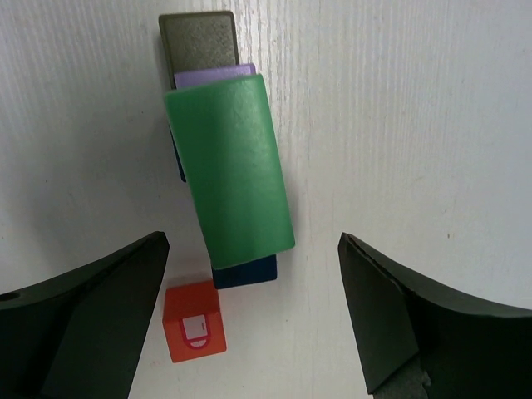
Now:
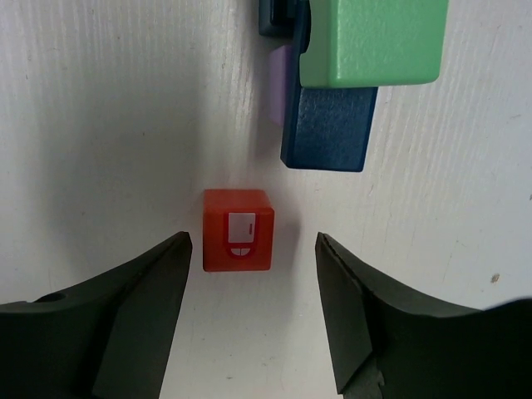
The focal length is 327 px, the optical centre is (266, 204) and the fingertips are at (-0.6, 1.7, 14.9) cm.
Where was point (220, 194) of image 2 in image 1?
[177, 294]
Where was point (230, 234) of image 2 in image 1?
[187, 333]
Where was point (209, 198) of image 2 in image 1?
[167, 305]
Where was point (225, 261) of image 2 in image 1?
[188, 353]
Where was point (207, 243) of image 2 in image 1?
[170, 343]
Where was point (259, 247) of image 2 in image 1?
[213, 337]
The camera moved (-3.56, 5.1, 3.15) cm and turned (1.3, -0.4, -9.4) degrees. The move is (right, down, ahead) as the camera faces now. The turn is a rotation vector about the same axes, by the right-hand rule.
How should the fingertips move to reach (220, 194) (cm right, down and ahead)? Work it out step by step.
Same point in image 1: (177, 294)
Lens distortion: small
With the camera's turn undone = (177, 294) rotated by (-1.3, 0.4, 9.4) degrees = (165, 286)
Shift in y = 286 - 194 = 92 px
Pixels from centre = 286 - 204 = 82 px
Depth = (focal length * move down - pixels from centre * move ahead) / shift = (327 * 5.1 - 82 * 3.15) / 92 = (1667.7 - 258.3) / 92 = 1409.4 / 92 = 15.3 cm
Right of the camera = (x - centre x) * depth / focal length = (220 - 266) * 15.3 / 327 = -2.2 cm
Down from the camera = (y - centre y) * depth / focal length = (194 - 204) * 15.3 / 327 = -0.5 cm
From the fingertips = (right, down, depth) - fingertips = (-2.2, -0.5, 15.3) - (-0.6, 1.7, 14.9) = (-1.6, -2.2, 0.4) cm
Would the fingertips close on that exact spot? no
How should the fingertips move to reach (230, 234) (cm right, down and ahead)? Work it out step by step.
Same point in image 1: (187, 333)
Lens distortion: small
With the camera's turn undone = (187, 333) rotated by (-1.3, 0.4, 9.4) degrees = (168, 327)
Shift in y = 327 - 234 = 93 px
Pixels from centre = 327 - 204 = 123 px
Depth = (focal length * move down - pixels from centre * move ahead) / shift = (327 * 5.1 - 123 * 3.15) / 93 = (1667.7 - 387.45) / 93 = 1280.25 / 93 = 13.8 cm
Right of the camera = (x - centre x) * depth / focal length = (230 - 266) * 13.8 / 327 = -1.5 cm
Down from the camera = (y - centre y) * depth / focal length = (234 - 204) * 13.8 / 327 = 1.3 cm
From the fingertips = (right, down, depth) - fingertips = (-1.5, 1.3, 13.8) - (-0.6, 1.7, 14.9) = (-0.9, -0.4, -1.1) cm
Would the fingertips close on that exact spot? maybe
